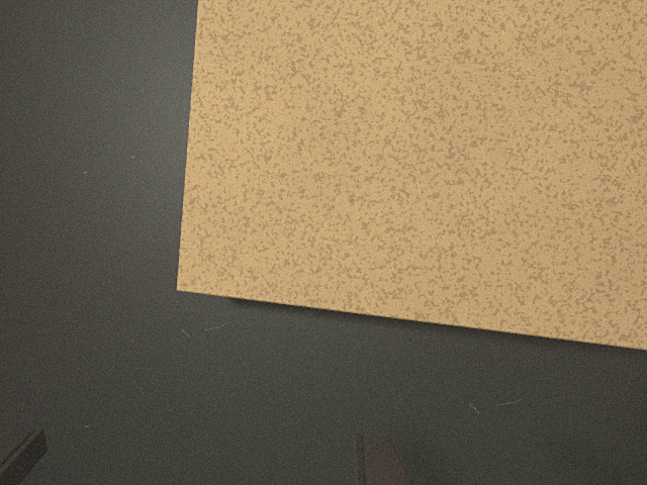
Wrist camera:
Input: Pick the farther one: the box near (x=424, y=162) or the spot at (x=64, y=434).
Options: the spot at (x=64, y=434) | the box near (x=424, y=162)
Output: the spot at (x=64, y=434)
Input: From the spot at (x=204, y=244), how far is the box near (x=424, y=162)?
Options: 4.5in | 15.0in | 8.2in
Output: 4.5in
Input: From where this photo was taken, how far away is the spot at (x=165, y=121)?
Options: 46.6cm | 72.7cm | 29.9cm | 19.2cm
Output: 29.9cm
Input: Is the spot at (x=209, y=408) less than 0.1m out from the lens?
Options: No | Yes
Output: No
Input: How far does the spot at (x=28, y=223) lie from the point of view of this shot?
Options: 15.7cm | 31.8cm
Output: 31.8cm
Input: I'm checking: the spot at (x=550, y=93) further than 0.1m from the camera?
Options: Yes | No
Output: Yes
